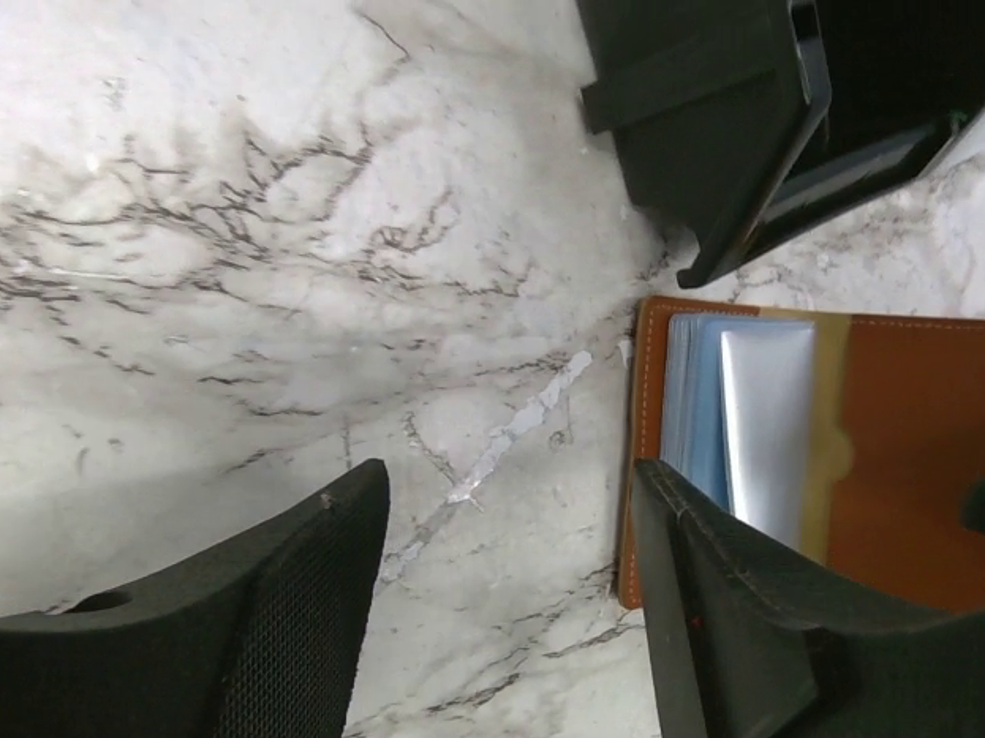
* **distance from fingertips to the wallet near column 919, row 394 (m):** 0.17
